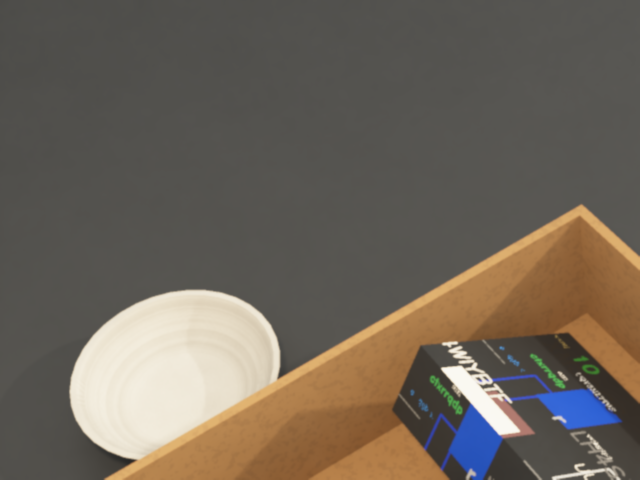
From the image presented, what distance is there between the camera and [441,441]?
690 millimetres

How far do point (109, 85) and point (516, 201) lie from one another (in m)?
0.28

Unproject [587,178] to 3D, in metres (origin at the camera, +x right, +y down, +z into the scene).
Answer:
(0.146, -0.034, 0.868)

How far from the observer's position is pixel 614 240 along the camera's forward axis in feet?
2.41

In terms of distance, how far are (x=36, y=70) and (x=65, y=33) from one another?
3.7 centimetres

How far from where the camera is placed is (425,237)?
0.86 meters

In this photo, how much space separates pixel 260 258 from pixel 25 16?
0.968 feet

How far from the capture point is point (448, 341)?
75.4cm

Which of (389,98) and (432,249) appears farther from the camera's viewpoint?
(389,98)

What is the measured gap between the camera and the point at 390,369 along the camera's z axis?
74.3 cm

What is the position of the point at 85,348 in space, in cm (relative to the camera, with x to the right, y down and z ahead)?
(-12.0, 5.6, 81.4)

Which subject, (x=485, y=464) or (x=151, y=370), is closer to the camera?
(x=485, y=464)

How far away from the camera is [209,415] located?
2.612ft

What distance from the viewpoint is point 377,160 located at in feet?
2.97

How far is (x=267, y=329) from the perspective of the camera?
31.55 inches

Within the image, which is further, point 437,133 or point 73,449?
point 437,133

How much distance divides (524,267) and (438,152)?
0.17 m
